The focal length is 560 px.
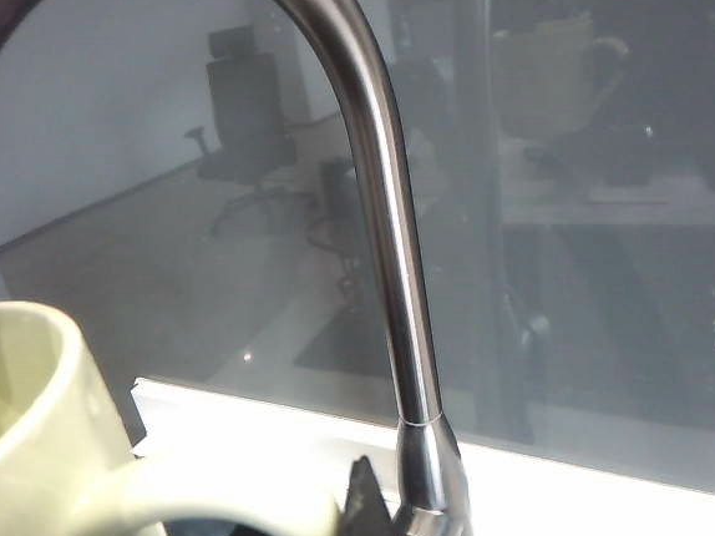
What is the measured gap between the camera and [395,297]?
0.28 metres

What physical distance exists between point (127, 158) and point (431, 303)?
0.25 meters

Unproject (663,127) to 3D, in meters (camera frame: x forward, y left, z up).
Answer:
(0.259, -0.143, 0.065)

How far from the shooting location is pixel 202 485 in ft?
0.26

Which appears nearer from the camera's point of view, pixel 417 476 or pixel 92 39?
pixel 417 476

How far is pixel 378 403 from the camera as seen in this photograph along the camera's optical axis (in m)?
0.43

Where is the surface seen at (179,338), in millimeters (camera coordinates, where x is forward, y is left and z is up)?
(497, 153, -61)

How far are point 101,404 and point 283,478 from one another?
0.04m

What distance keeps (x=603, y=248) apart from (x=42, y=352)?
10.55 inches

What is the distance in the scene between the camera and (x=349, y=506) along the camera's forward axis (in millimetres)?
86

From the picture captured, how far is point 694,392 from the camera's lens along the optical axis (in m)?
0.31

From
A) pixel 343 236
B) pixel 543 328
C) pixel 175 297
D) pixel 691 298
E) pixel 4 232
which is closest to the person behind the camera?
pixel 691 298

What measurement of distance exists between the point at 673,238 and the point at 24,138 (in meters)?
0.48

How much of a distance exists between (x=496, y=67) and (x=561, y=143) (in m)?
0.05

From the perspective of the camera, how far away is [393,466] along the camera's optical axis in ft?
1.35

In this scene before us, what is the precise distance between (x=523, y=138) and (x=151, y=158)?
0.879 feet

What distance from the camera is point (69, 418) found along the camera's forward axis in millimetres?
86

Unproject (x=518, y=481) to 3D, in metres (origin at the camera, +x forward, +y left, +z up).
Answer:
(0.376, -0.107, -0.142)

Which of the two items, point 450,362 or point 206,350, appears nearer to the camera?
point 450,362

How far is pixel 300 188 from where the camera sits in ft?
1.21

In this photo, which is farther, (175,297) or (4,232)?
(4,232)

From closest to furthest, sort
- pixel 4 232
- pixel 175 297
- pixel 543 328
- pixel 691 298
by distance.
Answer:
pixel 691 298, pixel 543 328, pixel 175 297, pixel 4 232

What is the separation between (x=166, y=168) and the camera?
0.41m
